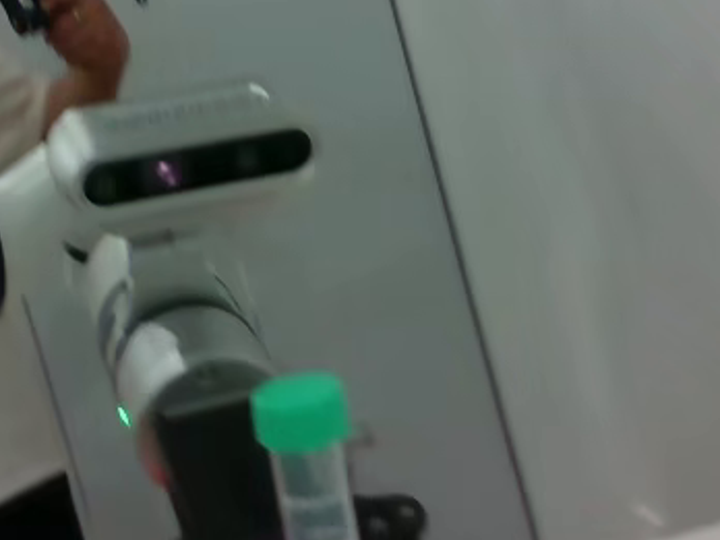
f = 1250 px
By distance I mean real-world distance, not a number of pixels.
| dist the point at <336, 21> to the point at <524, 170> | 0.37 metres |
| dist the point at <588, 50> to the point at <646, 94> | 0.10 metres |
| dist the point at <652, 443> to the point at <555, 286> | 0.22 metres |
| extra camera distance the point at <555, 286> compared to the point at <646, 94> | 0.29 metres |
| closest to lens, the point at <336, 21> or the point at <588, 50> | The point at <588, 50> |
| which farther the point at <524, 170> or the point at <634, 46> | The point at <524, 170> |
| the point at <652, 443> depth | 1.44 metres |
